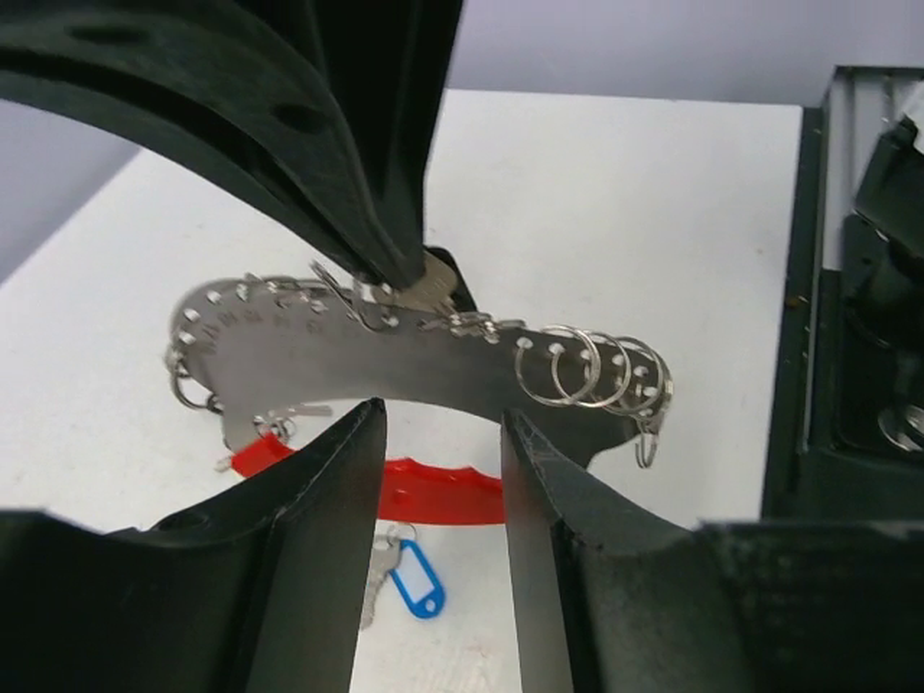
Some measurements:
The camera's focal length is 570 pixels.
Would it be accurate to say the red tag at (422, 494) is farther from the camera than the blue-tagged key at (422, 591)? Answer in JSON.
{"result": "no"}
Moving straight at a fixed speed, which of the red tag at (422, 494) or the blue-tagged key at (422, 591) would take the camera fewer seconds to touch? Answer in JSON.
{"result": "the red tag"}
